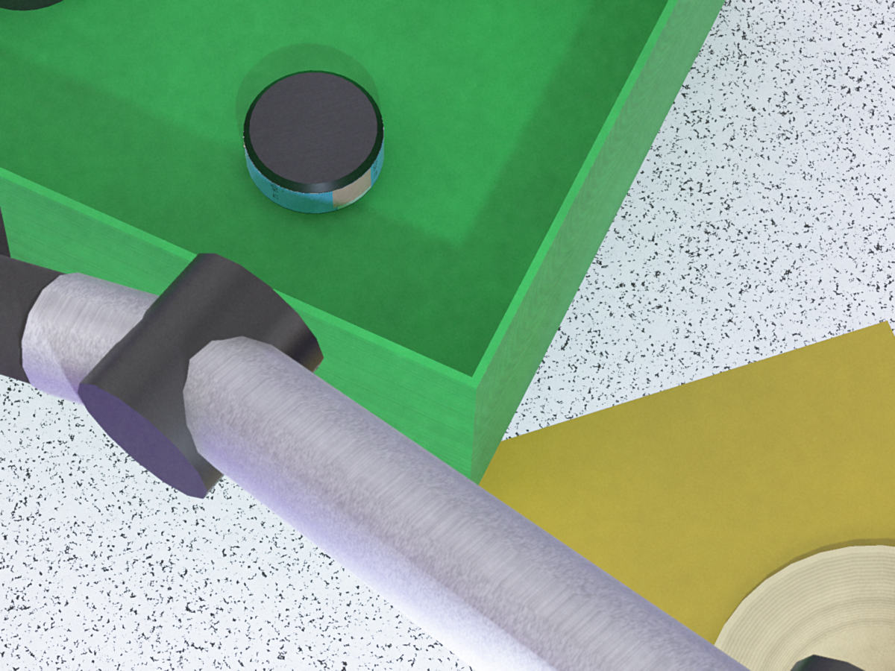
[request] Depth reading at the can at (314, 142)? Use a full sentence.
[reply] Relative to the camera, the can at (314, 142) sits at a depth of 1.4 m.
[request] I'd like the distance from the camera to pixel (807, 584). Use a full sentence.
[reply] The z-distance from the camera to pixel (807, 584) is 1.4 m.
[request] How far is pixel (801, 423) from me, looking through this camera? Use a full sentence.
[reply] Seen from the camera, pixel (801, 423) lies at a depth of 1.4 m.
